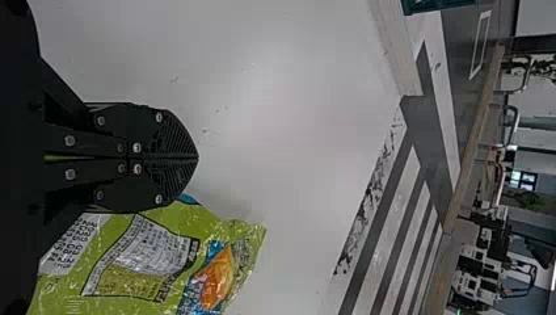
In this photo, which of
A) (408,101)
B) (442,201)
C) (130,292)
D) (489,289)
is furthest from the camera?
(489,289)

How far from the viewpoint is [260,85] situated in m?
0.313

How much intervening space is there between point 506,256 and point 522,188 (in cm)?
527.1

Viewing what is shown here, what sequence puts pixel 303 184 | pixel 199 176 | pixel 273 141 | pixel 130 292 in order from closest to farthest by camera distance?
pixel 130 292 < pixel 199 176 < pixel 273 141 < pixel 303 184

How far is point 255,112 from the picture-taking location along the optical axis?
1.024 ft

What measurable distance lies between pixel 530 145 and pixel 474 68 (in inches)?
351.63

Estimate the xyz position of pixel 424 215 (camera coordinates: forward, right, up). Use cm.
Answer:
(416.1, 208.0, -87.6)

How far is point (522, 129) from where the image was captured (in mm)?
11493

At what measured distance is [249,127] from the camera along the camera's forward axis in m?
0.310

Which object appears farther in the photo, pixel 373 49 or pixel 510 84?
pixel 510 84

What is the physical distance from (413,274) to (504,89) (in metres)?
5.503

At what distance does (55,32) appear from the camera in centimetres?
17.5

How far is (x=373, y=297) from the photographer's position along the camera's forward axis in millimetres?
3063

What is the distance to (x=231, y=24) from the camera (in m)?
0.272

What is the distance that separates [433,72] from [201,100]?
368.8 cm

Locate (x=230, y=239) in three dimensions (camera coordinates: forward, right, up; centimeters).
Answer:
(26.2, -4.8, -7.7)

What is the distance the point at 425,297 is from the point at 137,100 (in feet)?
21.119

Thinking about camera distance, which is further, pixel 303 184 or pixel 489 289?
pixel 489 289

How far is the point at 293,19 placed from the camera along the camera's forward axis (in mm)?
337

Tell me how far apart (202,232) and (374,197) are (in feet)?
8.314

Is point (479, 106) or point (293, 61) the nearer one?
point (293, 61)

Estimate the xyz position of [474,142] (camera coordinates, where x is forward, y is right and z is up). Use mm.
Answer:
(6065, 4110, 297)

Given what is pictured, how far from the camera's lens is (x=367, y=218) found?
2.565 meters
